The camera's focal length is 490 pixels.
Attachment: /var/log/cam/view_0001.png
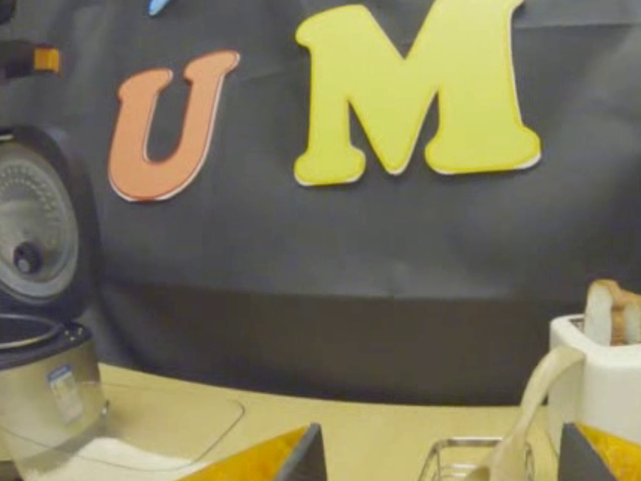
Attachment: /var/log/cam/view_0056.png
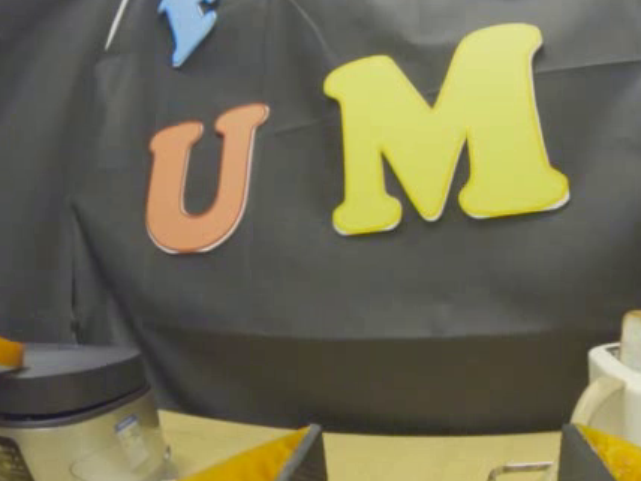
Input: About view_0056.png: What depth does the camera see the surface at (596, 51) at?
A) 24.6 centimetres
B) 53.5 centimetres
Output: B
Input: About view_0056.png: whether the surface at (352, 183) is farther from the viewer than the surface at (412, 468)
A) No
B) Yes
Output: B
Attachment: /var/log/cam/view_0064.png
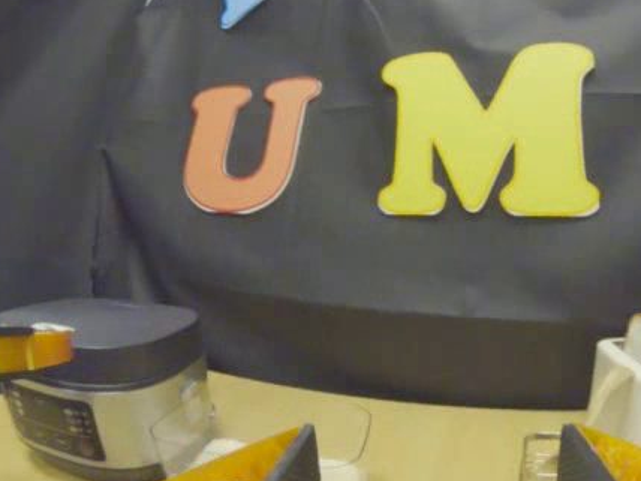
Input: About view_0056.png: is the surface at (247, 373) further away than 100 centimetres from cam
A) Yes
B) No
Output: B
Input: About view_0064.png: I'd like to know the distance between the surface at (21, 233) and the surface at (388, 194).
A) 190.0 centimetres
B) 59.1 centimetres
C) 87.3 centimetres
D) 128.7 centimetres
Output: C
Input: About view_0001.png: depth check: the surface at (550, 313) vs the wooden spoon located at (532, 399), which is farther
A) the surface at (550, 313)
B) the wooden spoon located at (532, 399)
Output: A
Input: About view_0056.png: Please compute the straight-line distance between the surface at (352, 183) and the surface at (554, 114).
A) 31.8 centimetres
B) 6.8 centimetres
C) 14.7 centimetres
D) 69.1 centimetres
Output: A
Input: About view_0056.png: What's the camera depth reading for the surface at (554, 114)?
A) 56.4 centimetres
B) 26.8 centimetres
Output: A
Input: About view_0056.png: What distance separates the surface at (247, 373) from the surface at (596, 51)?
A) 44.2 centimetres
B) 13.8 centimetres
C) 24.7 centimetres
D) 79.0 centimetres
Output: D
